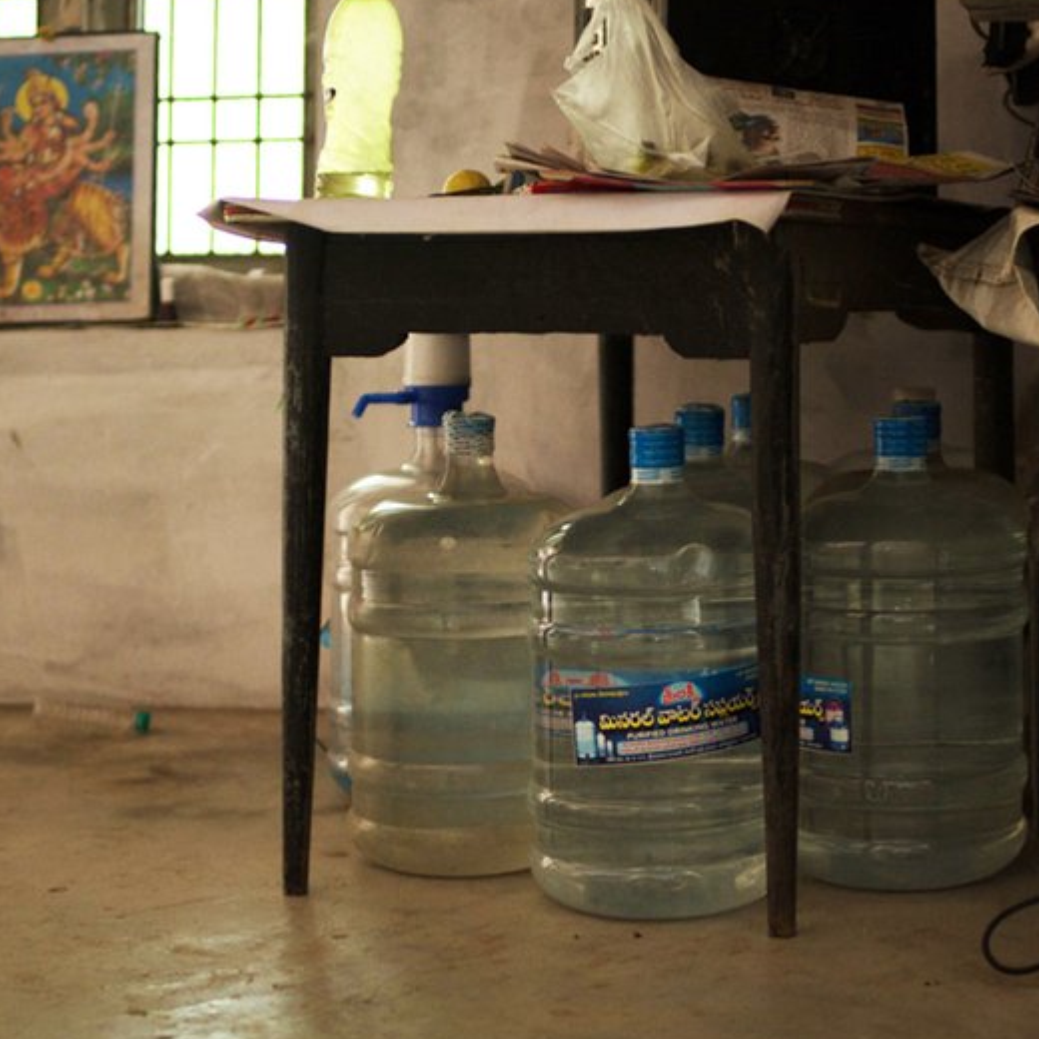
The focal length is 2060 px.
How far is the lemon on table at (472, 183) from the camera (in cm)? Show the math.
Endpoints: (441, 188), (496, 185)
Real size ≈ 6.0 cm
Apparent size = √((496 - 441)² + (188 - 185)²) = 55 px
Depth = focal length × real size / apparent size = 2060 × 6.0 / 55 = 224.7 cm
